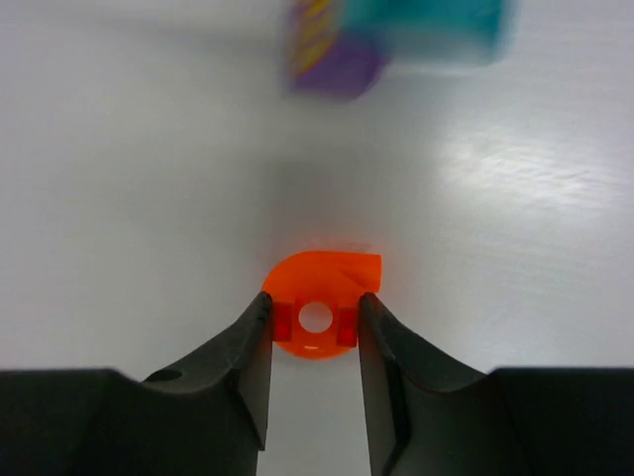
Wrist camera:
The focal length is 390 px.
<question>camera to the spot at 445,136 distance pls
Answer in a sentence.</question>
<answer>Along the camera's viewing axis, the spot at 445,136 is 0.147 m out.</answer>
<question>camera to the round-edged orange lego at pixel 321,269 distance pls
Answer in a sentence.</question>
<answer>Along the camera's viewing axis, the round-edged orange lego at pixel 321,269 is 0.147 m out.</answer>
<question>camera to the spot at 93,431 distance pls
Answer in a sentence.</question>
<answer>Along the camera's viewing axis, the spot at 93,431 is 0.035 m out.</answer>
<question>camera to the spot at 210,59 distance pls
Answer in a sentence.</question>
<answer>Along the camera's viewing axis, the spot at 210,59 is 0.155 m out.</answer>
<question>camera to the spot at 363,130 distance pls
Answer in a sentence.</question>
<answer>Along the camera's viewing axis, the spot at 363,130 is 0.152 m out.</answer>
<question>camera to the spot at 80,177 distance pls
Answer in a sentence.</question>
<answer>Along the camera's viewing axis, the spot at 80,177 is 0.180 m out.</answer>
